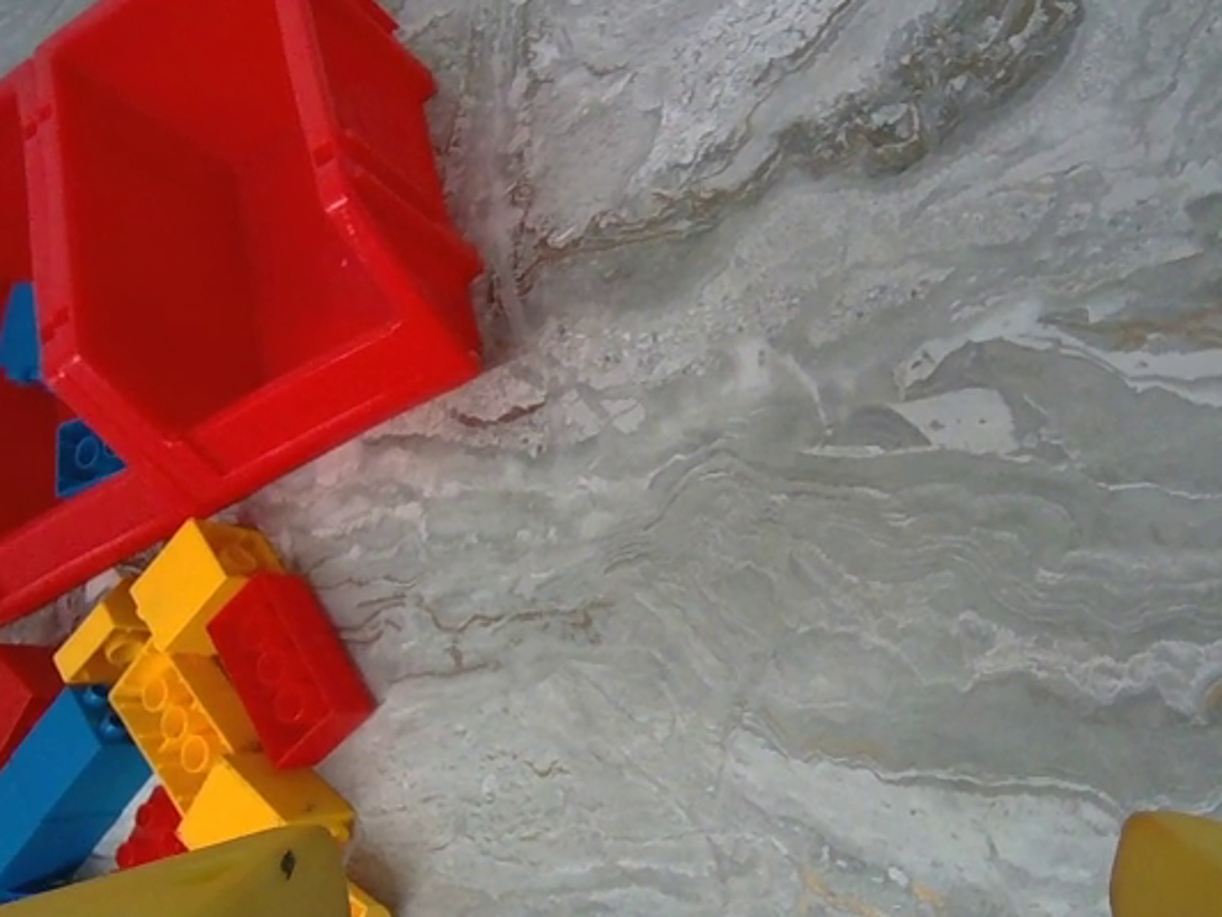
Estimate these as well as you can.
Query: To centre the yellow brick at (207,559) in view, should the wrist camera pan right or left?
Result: left
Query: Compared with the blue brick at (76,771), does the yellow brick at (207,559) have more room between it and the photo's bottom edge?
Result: yes
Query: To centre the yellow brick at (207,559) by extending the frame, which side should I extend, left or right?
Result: left
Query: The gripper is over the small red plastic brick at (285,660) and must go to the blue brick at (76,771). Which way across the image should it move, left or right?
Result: left
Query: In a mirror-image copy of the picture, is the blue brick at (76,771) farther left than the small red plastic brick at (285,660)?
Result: no
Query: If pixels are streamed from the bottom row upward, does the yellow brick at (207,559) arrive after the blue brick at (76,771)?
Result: yes
